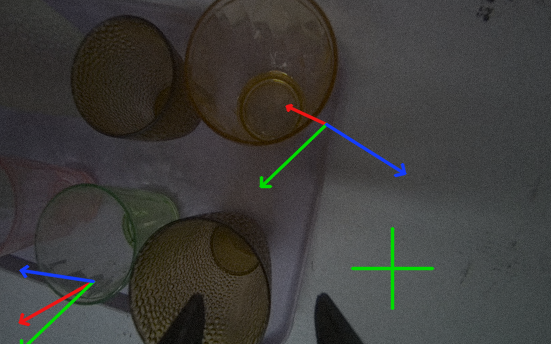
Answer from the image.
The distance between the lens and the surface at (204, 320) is 92 mm.
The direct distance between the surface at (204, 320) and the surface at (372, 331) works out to 178 mm.
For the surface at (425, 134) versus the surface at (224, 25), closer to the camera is the surface at (224, 25).
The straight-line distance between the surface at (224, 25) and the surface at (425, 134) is 182 mm.
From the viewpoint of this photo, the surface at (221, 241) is 210 mm away.
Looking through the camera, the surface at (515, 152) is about 205 mm away.
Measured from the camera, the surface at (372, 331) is 208 mm away.
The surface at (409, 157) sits 209 mm from the camera.
